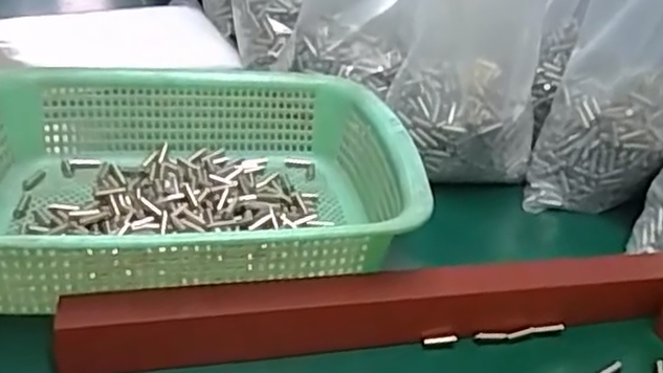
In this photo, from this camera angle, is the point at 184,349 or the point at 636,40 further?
the point at 636,40

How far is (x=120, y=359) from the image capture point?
383 mm

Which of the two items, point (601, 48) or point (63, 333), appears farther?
point (601, 48)

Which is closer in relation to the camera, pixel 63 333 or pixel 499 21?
pixel 63 333

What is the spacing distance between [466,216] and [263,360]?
252 millimetres

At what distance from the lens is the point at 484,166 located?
56.8 centimetres

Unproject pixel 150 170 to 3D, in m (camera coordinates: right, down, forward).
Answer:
(-0.139, -0.013, 0.535)

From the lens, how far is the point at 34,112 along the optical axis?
1.737 ft

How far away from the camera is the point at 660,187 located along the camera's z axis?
506 millimetres

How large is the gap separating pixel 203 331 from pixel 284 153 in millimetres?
223

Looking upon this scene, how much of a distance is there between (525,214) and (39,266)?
38.6 centimetres

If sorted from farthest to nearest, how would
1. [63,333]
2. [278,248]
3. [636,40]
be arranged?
[636,40] > [278,248] > [63,333]

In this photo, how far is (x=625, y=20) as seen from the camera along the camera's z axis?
516mm

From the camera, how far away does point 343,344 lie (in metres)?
0.42

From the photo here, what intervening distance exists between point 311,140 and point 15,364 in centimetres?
28.3

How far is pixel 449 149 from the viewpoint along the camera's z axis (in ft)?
1.81

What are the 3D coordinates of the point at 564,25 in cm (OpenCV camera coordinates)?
(21.7, -15.0, 62.0)

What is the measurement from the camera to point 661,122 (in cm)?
53.1

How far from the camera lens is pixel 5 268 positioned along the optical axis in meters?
0.37

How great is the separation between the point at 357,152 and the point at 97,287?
9.78 inches

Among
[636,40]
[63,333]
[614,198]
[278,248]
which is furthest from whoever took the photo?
[614,198]

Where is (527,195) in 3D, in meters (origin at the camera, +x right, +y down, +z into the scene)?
(0.169, 0.007, 0.580)

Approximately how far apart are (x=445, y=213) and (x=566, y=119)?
0.13 metres
